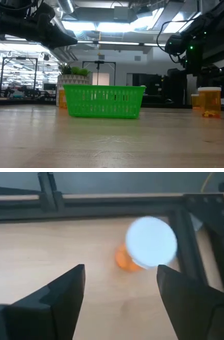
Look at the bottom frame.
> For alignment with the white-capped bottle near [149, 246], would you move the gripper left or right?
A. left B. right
B
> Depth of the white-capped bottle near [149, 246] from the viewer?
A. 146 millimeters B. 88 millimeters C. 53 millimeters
A
